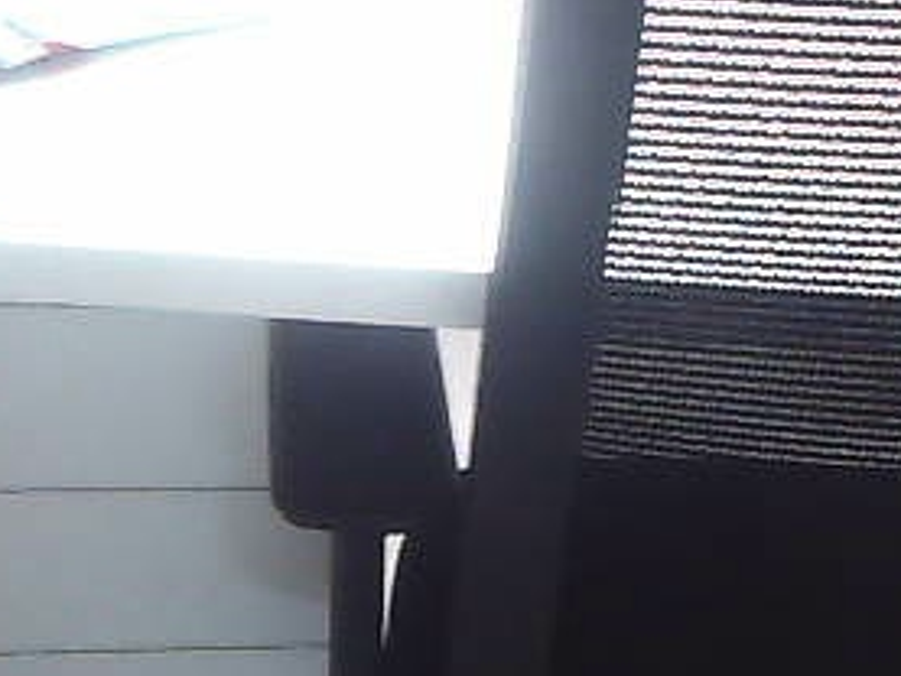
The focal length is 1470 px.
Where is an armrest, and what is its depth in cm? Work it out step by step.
Location: (356, 407)
Opposite edges: (271, 427), (447, 427)
Size in pixels = 447 − 271 = 176 px
True size ≈ 7.6 cm
Depth = focal length × true size ÷ size in pixels = 1470 × 7.6 ÷ 176 = 63.5 cm
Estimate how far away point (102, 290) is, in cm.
53.8
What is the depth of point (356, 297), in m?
0.536
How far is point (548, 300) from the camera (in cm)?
44.3
